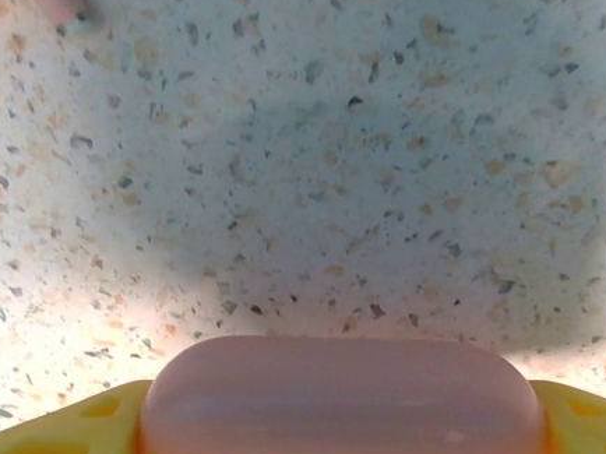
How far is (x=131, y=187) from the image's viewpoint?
10.5 cm

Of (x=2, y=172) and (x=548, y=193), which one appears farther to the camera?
(x=2, y=172)

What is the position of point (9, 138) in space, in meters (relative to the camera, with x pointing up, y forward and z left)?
(0.017, 0.106, 0.056)

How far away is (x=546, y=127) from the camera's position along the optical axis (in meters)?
0.082

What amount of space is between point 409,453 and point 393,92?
0.053 m

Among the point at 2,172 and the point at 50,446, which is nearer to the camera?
the point at 50,446

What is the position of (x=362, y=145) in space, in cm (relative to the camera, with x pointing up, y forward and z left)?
(1.3, 9.0, -1.0)

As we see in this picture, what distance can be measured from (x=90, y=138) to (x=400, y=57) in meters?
0.058

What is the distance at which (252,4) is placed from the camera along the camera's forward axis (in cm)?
8.4

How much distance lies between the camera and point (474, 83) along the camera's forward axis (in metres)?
0.081

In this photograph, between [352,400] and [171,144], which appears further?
[171,144]

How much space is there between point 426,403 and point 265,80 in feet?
0.181

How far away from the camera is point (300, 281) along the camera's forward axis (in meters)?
0.105

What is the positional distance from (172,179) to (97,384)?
0.199 feet

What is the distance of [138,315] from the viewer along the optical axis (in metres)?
0.119

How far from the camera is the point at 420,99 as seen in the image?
0.277 feet

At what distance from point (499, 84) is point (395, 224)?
2.9cm

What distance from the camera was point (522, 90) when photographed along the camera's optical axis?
0.080m

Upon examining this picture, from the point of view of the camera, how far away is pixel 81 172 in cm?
10.6

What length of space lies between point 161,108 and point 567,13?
66 mm

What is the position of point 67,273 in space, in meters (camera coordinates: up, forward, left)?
(-0.010, 0.119, 0.050)
